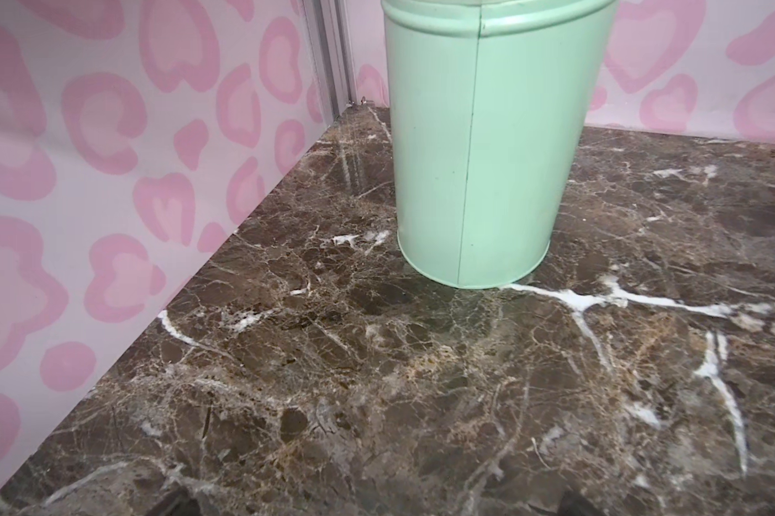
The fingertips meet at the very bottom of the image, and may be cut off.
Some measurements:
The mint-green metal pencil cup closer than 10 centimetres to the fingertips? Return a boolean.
false
